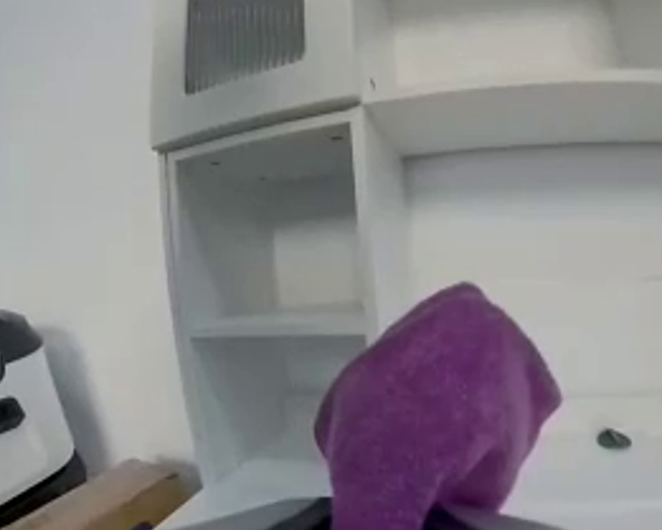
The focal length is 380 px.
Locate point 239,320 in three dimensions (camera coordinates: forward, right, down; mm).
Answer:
(536, -130, 77)

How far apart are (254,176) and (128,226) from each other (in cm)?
43.9

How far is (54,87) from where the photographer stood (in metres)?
1.009

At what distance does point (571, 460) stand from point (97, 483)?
91.2cm

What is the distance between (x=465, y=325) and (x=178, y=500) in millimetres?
876

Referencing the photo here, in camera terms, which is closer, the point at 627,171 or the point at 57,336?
the point at 627,171

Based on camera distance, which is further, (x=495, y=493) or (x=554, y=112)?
(x=554, y=112)

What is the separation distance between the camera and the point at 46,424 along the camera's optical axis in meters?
0.777

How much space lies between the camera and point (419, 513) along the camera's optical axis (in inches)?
3.29

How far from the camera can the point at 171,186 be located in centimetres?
51.1

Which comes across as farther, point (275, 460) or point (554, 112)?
point (275, 460)

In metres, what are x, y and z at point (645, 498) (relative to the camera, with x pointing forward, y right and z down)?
(0.328, 0.388, 0.286)

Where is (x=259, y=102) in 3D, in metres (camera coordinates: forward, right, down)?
(0.437, -0.084, -0.189)

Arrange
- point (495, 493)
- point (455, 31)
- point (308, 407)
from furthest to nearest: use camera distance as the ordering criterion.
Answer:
point (308, 407), point (455, 31), point (495, 493)

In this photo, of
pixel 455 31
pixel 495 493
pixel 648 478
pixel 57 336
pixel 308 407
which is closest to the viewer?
pixel 495 493

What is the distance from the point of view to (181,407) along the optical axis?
2.780ft

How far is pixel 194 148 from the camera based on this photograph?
0.493 metres

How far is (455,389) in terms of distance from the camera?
0.097 meters

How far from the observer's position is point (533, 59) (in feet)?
1.800

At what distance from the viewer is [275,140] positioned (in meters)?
0.466

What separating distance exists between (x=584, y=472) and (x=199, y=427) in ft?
1.820

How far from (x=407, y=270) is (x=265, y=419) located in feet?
1.194

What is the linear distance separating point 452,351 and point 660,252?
0.633 metres
